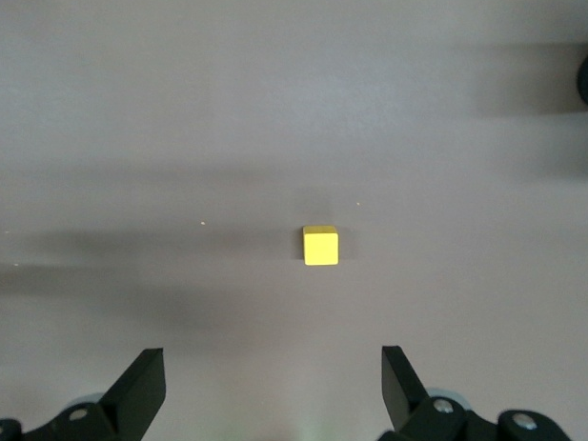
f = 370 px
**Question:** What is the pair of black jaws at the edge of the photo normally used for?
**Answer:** They are normally used for grasping and holding objects.

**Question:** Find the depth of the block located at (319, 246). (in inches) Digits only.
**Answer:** 21.5

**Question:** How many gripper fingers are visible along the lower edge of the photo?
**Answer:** Two gripper fingers are visible along the lower edge.

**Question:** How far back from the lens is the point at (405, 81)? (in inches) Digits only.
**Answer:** 21.2

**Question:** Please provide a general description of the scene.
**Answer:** The photo shows a mostly bare grey surface with a small yellow block resting near the centre. Black gripper parts extend into view from the bottom corners, and part of a dark object is visible at the right edge. Soft shadows fall across the surface.

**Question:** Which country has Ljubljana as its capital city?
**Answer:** Ljubljana is the capital city of Slovenia.

